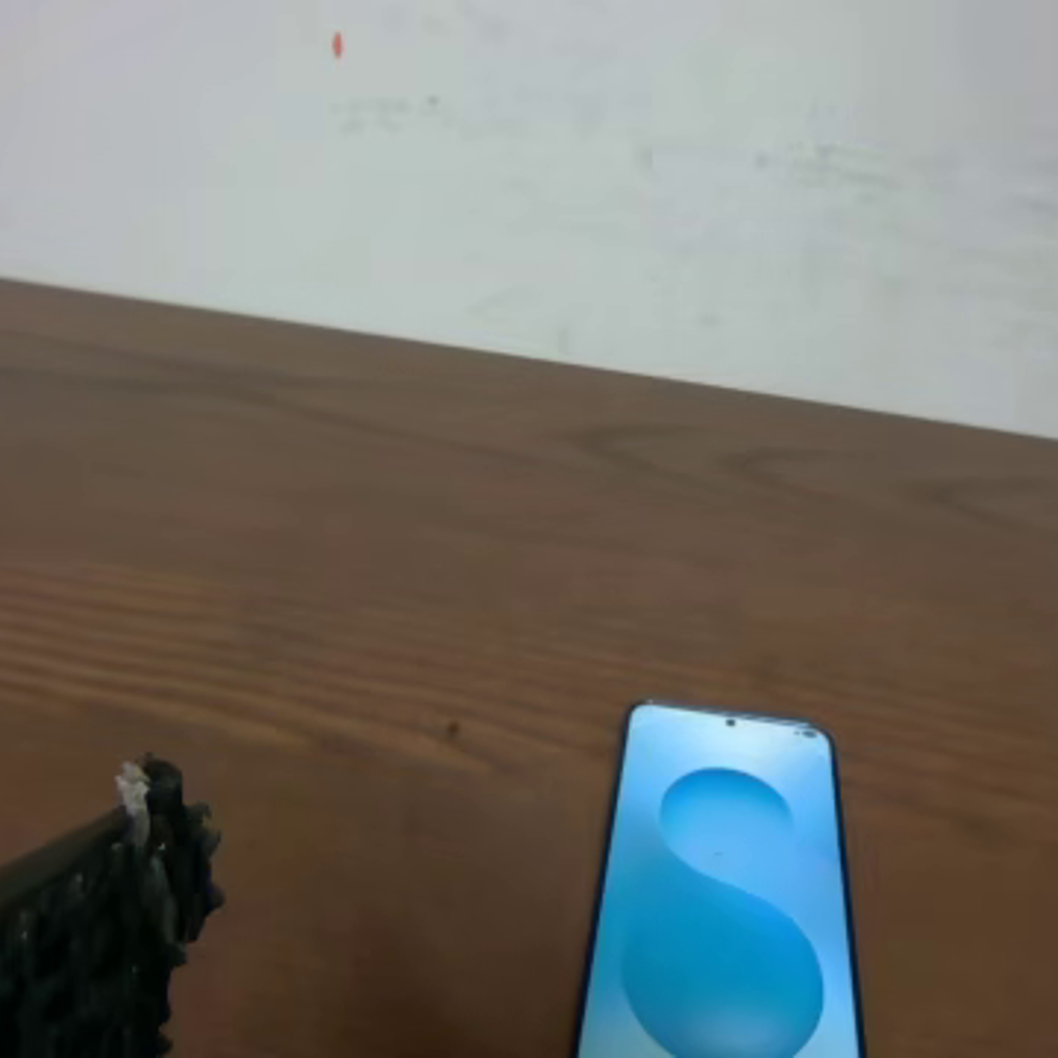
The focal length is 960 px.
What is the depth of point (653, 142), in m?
0.54
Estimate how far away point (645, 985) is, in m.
0.25
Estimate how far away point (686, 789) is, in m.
0.31
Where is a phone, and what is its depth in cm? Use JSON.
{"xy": [721, 941], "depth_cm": 26.6}
